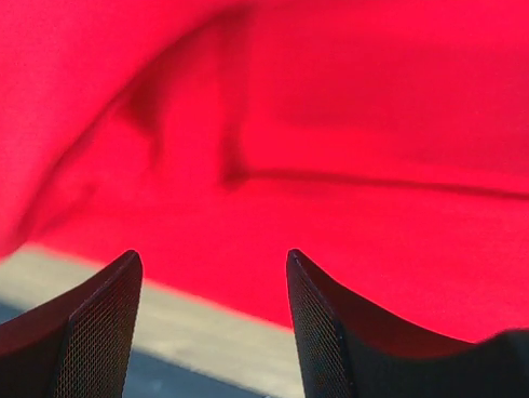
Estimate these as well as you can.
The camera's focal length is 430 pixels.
Query: Does the TCP fall short of the red cloth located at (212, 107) after 3cm along its heading? True or false?
Result: true
